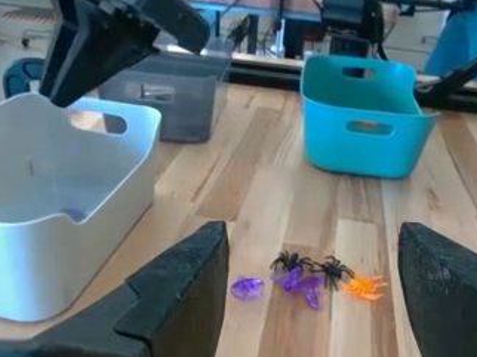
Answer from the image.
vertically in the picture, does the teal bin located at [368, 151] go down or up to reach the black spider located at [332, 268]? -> down
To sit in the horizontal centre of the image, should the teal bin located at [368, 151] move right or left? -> left
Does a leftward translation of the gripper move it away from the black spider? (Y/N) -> Y
